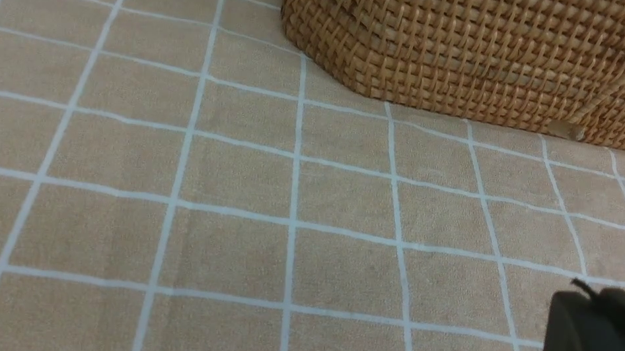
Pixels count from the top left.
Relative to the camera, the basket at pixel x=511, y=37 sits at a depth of 28.7 cm.
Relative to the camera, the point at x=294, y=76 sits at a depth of 32.7 cm.
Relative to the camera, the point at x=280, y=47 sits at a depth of 34.2 cm.
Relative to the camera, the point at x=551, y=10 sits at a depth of 27.5 cm.
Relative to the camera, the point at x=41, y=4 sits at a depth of 30.7 cm.
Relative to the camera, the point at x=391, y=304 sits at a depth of 24.1 cm.
